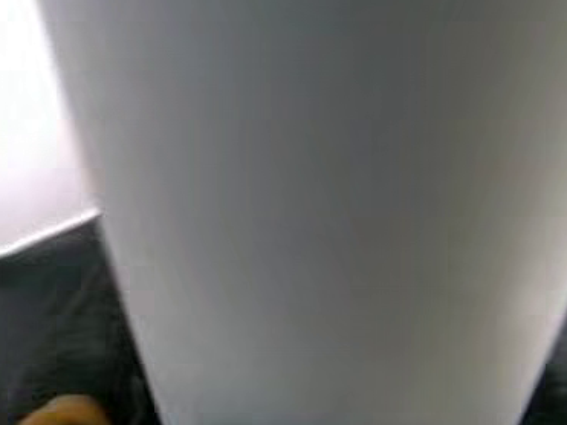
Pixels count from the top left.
Estimate how far from the lens point <378, 40> is. Answer in centimeters. Round it. Answer in JSON.
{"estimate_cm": 4}
At what distance from the camera does point <460, 248> appear in centimeters? Round it. Answer in JSON.
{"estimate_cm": 5}
Say the depth of point <392, 165>. Answer in centimeters. Round it. Answer in JSON.
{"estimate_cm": 4}
distance from camera to point <479, 171> in centimeters? Round it. Answer in JSON.
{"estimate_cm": 5}
Range to point <462, 147> in centimeters? Round it. Answer in JSON.
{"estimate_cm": 4}
What is the direct line distance between point <460, 248> and point <462, 147> in centimeters? Round it. Answer in JSON.
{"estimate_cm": 1}
Is point <298, 404> more remote from the camera than point <424, 136>? Answer in JSON.
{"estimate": true}
